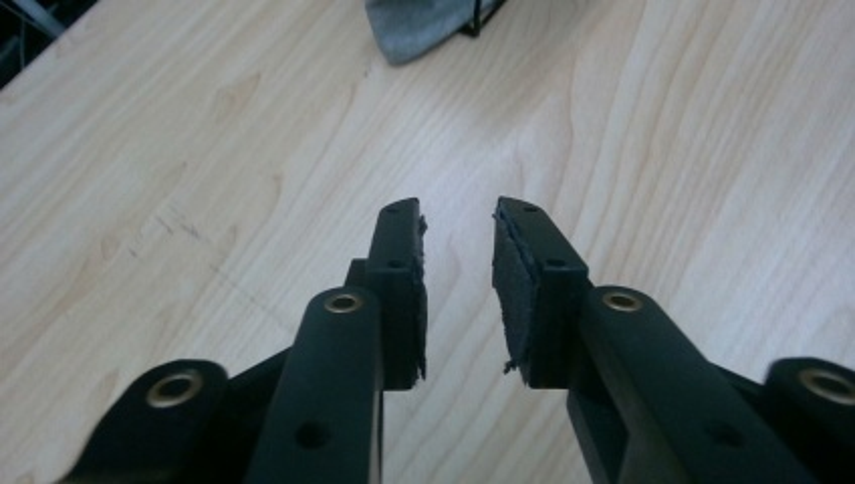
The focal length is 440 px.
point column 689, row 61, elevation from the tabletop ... 0 millimeters.
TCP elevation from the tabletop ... 68 millimeters.
